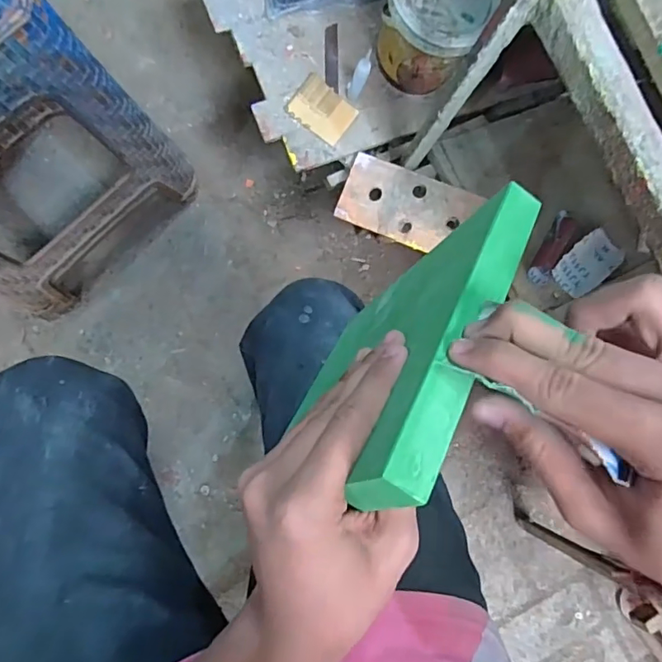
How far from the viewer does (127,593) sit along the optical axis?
34.8 centimetres

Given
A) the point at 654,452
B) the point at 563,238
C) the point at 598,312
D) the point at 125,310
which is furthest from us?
the point at 125,310

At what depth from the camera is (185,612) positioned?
1.180 feet

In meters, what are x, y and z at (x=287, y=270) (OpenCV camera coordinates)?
(-0.081, -0.113, 0.963)

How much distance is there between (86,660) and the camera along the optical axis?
323mm

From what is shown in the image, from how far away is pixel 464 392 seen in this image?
0.681ft

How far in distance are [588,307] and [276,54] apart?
619 mm

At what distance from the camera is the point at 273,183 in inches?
38.31

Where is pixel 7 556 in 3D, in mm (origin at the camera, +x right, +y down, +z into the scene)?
(-217, 151, 346)

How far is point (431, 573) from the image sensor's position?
0.358m

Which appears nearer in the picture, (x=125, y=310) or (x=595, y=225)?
(x=595, y=225)

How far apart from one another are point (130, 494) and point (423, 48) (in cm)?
56.3

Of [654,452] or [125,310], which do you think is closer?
[654,452]

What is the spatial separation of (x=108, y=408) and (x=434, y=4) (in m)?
0.556

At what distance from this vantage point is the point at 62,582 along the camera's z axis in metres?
0.344

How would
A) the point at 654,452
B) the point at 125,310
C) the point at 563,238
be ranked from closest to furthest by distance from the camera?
the point at 654,452 → the point at 563,238 → the point at 125,310

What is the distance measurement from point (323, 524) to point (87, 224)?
26.90 inches

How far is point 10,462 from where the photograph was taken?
387mm

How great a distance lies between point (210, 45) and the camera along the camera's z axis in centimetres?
98.7

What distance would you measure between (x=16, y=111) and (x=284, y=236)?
0.517 metres

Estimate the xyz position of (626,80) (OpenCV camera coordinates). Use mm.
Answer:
(226, -191, 394)

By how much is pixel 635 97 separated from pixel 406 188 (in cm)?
31.3
